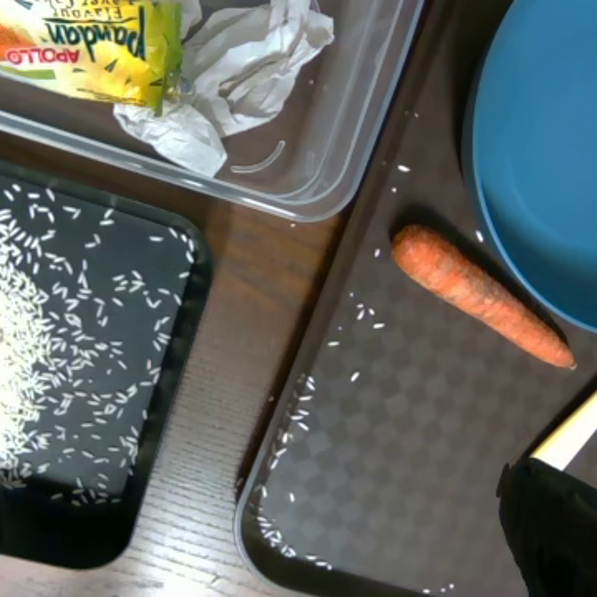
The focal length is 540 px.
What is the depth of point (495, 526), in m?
0.332
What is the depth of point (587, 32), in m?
0.274
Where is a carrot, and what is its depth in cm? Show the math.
Pixel: (430, 259)
Edge pixels: (472, 316), (498, 284)
Size in the image = √((498 - 472)² + (316 - 284)²) = 41 px
True size ≈ 2.1 cm
Depth = focal length × true size / size in the image = 540 × 2.1 / 41 = 27.7 cm
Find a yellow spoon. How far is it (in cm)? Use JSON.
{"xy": [577, 430], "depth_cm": 31.5}
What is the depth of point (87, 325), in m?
0.287
